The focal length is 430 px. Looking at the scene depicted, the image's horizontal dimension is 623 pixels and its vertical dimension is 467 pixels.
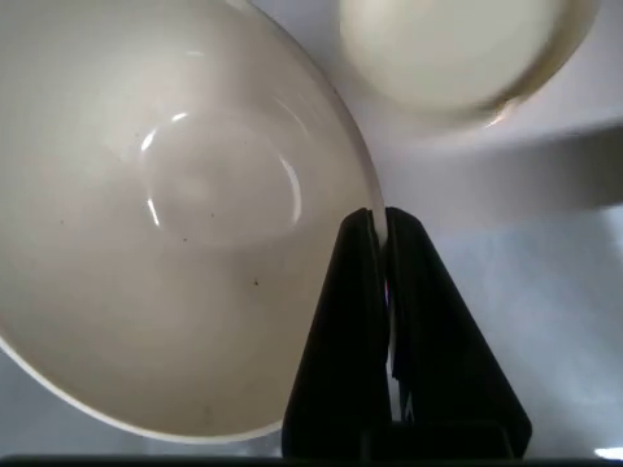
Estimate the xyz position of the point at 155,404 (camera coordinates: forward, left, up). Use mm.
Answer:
(160, 57, -62)

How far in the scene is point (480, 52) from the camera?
25.3cm

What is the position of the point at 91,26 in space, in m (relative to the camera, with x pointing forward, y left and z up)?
(0.148, 0.073, 0.070)

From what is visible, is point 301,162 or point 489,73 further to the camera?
point 489,73

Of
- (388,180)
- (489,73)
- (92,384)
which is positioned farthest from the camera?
(388,180)

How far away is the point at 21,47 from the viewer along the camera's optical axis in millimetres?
142

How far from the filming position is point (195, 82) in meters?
0.168

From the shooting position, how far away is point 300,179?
0.171 metres

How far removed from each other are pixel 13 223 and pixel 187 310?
2.77 inches

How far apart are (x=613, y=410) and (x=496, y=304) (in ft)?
0.661

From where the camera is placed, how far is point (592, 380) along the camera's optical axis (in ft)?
1.802

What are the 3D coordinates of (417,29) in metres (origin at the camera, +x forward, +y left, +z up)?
(0.272, -0.069, 0.134)

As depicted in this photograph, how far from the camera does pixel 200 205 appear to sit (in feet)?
0.620

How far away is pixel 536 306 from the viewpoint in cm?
58.9

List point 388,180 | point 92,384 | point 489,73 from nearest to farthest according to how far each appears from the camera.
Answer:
point 92,384
point 489,73
point 388,180

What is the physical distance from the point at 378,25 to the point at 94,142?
198 mm

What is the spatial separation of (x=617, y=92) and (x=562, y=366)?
476 mm

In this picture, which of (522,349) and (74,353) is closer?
(74,353)

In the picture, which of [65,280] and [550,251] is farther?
[550,251]

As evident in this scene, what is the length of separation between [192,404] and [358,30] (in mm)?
251

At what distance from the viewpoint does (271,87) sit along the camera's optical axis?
15.5 cm

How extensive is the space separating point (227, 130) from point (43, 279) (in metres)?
0.091

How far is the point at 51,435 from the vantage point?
0.652 m
